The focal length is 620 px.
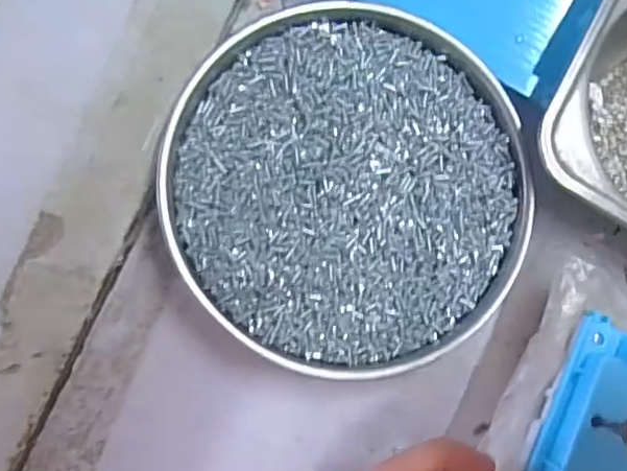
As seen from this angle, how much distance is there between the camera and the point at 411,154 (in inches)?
9.74

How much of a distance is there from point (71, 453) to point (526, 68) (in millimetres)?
234

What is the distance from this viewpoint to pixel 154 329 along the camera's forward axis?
0.25 m

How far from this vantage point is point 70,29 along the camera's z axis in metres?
0.25

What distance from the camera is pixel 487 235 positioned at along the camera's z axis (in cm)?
24.4

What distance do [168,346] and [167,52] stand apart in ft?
0.37

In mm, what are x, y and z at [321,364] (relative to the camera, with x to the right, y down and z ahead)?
(3, 50, 237)

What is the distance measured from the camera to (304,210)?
0.807ft

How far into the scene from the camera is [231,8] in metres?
0.26

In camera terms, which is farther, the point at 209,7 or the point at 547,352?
the point at 209,7

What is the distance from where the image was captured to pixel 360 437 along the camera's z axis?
248 mm

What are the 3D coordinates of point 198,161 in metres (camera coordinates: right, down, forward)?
(-0.041, -0.027, 0.239)

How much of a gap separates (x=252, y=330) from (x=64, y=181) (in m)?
0.09

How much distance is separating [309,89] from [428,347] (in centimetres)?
10.9

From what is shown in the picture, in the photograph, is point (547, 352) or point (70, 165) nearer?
point (547, 352)

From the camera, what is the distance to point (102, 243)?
24.6 cm

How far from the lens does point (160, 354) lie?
0.810 ft

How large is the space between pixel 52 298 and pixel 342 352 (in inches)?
4.33

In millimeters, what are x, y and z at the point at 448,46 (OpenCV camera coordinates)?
(52, -72, 244)

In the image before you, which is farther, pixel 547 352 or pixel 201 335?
pixel 201 335
